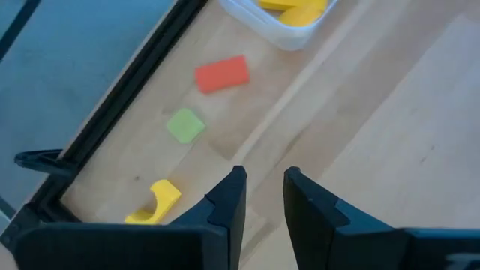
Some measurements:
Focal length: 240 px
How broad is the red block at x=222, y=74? approx. 32mm
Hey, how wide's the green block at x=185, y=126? approx. 38mm
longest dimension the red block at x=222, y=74 approx. 62mm
